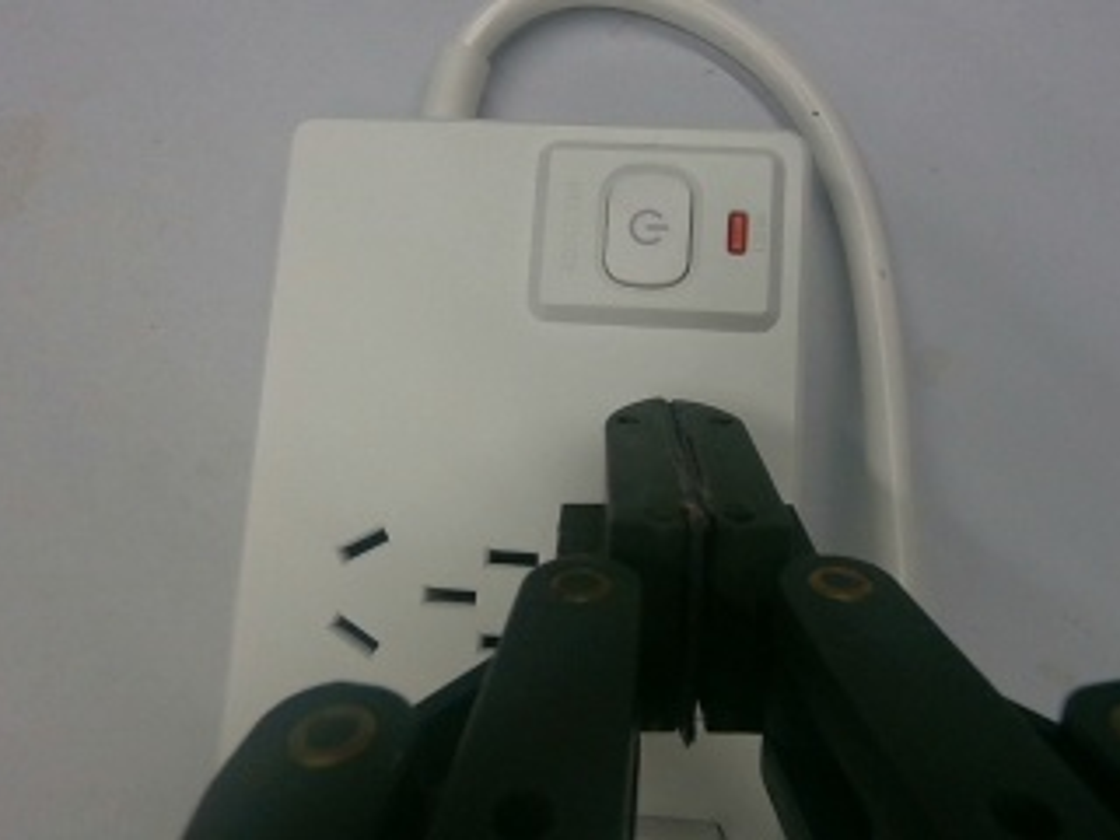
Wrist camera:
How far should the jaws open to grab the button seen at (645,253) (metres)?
~0.013m
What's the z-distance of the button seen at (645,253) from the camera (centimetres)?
~11.7cm
